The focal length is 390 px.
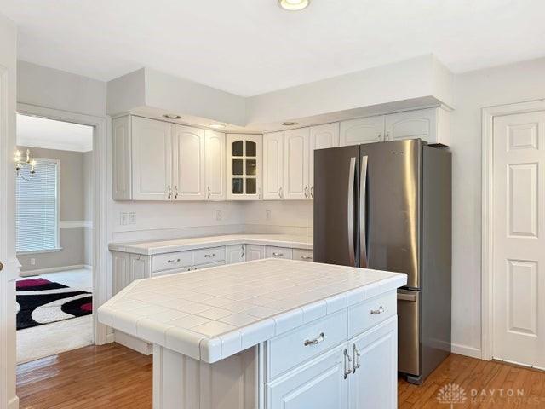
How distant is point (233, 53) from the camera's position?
2.90m

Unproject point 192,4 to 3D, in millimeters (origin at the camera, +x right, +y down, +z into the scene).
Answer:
(-449, -1127, 2193)

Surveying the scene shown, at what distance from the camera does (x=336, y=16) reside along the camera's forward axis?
2.31 metres

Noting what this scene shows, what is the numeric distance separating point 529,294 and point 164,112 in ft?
11.0

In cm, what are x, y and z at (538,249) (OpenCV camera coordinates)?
(205, 35, 300)

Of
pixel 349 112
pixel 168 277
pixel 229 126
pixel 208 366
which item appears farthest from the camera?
pixel 229 126

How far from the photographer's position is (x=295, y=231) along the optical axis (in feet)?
14.7

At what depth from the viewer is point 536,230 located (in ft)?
9.84

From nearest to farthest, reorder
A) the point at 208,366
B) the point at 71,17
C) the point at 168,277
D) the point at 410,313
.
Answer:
the point at 208,366 → the point at 168,277 → the point at 71,17 → the point at 410,313

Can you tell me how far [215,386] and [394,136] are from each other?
2647 millimetres

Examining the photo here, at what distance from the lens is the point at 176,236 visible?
4.19 metres

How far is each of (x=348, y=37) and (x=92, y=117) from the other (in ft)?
7.69

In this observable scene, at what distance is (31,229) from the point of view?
709cm

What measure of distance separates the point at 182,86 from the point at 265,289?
2.46m

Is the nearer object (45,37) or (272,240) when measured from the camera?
(45,37)

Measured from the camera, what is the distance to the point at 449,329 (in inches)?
130

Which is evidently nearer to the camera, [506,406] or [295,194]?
[506,406]

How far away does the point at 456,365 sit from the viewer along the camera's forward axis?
3.09m

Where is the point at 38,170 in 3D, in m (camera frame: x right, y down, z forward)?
(-4.33, -0.62, 7.20)

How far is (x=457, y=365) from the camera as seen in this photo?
3088 mm

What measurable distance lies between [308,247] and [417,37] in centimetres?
190

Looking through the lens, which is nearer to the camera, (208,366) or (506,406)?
(208,366)

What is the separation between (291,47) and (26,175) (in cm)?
636
